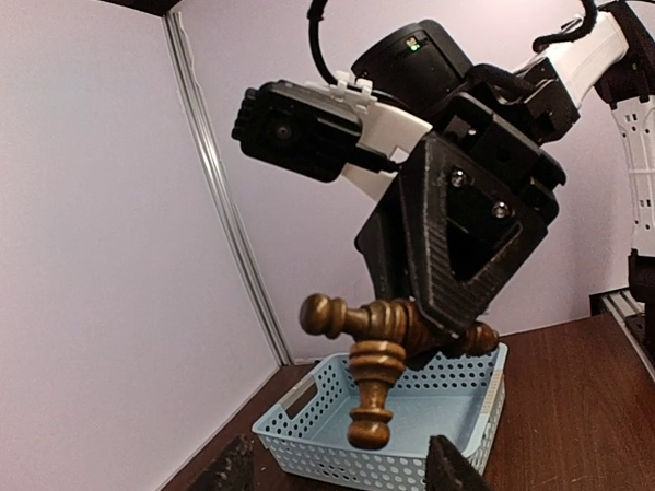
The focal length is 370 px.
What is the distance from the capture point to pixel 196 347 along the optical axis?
2.183 ft

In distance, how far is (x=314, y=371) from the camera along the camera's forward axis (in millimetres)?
551

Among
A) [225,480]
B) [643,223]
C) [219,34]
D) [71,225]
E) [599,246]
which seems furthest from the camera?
[219,34]

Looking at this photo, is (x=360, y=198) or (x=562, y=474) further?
(x=360, y=198)

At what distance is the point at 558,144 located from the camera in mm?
541

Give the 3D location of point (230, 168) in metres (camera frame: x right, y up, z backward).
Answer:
(-0.227, 0.179, -0.830)

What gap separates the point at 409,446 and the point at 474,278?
0.391 m

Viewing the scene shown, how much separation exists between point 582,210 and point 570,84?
41.5cm

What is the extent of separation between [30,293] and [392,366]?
55.3cm

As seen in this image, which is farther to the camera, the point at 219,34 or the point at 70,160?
the point at 219,34

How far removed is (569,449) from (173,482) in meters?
0.562

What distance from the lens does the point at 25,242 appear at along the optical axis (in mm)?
423

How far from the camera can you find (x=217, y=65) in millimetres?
778

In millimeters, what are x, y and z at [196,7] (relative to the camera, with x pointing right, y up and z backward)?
(-331, 602, -759)

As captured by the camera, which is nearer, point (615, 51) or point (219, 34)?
point (615, 51)

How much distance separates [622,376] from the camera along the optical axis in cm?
35.3

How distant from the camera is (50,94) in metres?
0.492

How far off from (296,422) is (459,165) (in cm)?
46.4

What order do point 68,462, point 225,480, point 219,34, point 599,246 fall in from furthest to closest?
point 219,34
point 599,246
point 68,462
point 225,480

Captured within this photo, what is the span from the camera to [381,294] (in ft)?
0.418

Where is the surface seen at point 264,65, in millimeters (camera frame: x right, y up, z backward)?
(-139, 393, -732)

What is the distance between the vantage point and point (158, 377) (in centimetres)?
56.9

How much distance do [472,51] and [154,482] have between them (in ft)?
2.999
